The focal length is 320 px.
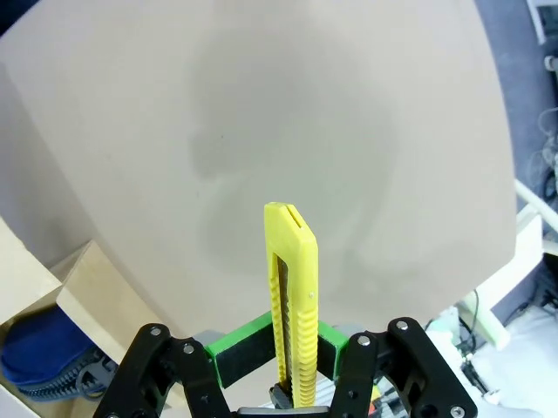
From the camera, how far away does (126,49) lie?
0.740 feet

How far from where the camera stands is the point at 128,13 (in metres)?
0.213

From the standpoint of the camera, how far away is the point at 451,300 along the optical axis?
0.422 m

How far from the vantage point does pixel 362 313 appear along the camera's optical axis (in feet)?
1.284

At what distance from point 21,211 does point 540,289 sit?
2.857m

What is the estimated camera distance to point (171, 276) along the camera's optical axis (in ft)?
1.046

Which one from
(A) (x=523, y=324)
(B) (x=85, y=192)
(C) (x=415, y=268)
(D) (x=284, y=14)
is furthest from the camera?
(A) (x=523, y=324)

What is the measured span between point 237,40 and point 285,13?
0.165 ft

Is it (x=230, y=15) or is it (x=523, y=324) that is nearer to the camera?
(x=230, y=15)

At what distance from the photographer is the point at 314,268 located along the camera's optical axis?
0.299 feet

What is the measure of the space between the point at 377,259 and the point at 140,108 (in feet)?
0.990

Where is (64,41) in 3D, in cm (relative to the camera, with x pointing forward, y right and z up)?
(20.7, -19.7, 16.0)

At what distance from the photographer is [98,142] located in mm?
252

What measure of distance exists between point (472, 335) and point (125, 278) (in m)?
0.774

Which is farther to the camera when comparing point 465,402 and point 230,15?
point 230,15

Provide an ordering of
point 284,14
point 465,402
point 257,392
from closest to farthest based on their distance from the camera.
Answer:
point 465,402 → point 284,14 → point 257,392

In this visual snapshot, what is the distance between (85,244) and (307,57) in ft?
0.937

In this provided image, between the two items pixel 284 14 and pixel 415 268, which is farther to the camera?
pixel 415 268

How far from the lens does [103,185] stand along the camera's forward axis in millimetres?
268

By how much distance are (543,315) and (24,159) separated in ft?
9.886

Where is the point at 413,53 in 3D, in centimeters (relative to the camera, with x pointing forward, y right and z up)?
(27.3, 13.7, 16.7)

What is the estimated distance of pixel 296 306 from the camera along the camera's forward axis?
0.096 meters

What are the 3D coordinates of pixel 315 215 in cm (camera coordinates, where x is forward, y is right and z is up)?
(32.3, 3.6, 0.1)
